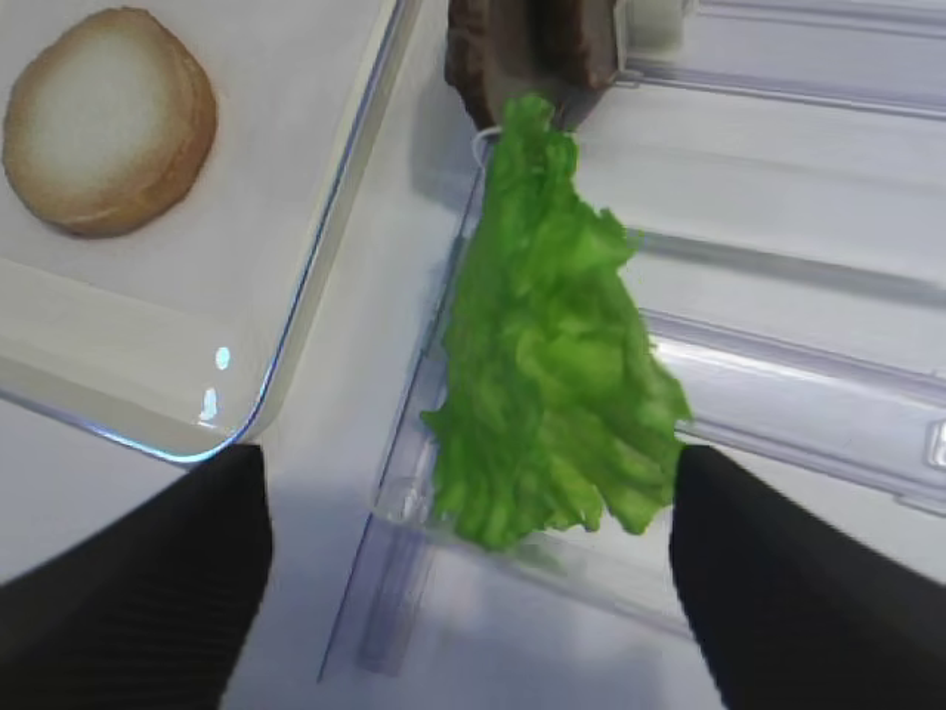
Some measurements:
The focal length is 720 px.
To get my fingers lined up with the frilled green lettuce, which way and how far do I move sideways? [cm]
1.7 to the right

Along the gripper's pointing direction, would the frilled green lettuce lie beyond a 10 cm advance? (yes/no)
no

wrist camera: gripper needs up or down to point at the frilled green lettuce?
up

